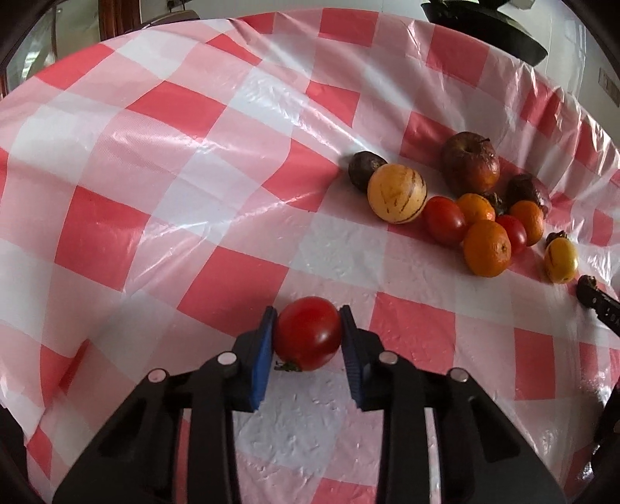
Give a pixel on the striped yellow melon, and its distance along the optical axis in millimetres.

column 396, row 194, 149 mm

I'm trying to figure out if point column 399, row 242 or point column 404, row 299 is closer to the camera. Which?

point column 404, row 299

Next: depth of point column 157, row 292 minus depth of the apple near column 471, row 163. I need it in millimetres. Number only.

-30

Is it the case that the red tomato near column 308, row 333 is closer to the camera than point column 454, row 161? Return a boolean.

true

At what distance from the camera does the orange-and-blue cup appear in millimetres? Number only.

not visible

